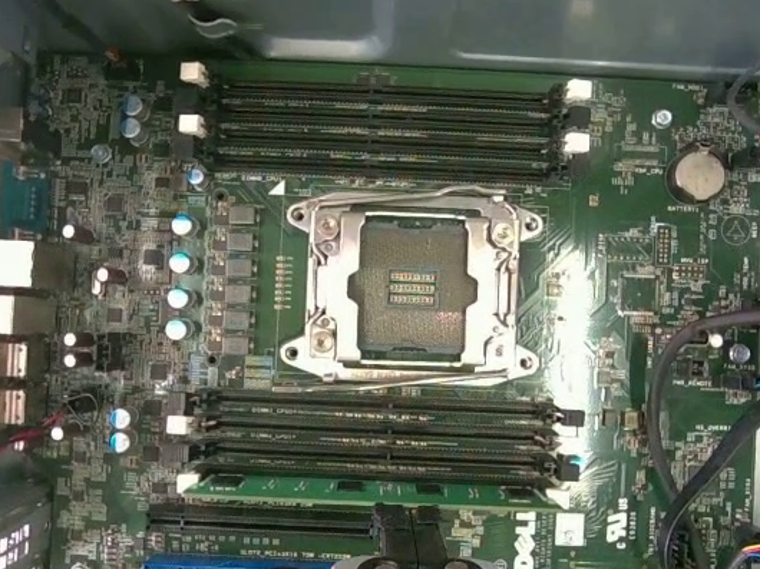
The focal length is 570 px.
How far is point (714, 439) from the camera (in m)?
0.226
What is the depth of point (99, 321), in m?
0.229
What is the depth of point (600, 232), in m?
0.229
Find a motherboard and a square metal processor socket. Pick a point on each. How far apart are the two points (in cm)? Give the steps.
Motherboard: pixel (369, 287), depth: about 22.5 cm
Square metal processor socket: pixel (413, 273), depth: about 22.6 cm
Gap in the image plane: about 1.9 cm
Depth gap = 22.6 - 22.5 = 0.1 cm
Distance = sqrt(gap in the image plane^2 + depth gap^2) = sqrt(1.9^2 + 0.1^2) = 1.9 cm
